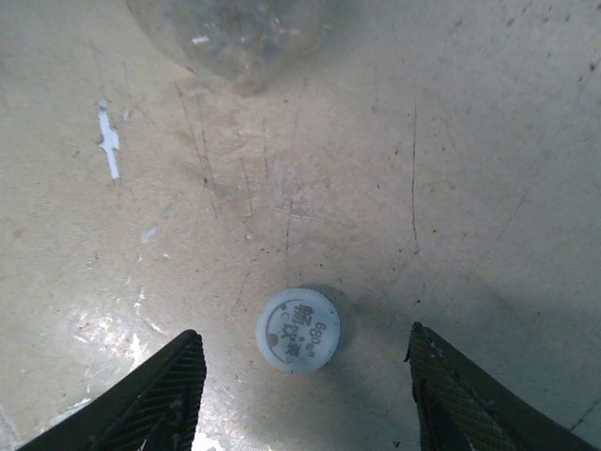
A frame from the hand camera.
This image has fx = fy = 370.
Q: Work out whether point (534, 382) or point (404, 81) is the more distant one.
A: Point (404, 81)
Q: What distance separates point (189, 177) from the camera?
A: 15.3 cm
Q: From where this photo was taken, how far away is point (362, 233)?
A: 14.3 cm
Q: please estimate depth for point (213, 296)
A: 14.3 cm
Q: Range to point (195, 93)?
A: 15.9 cm
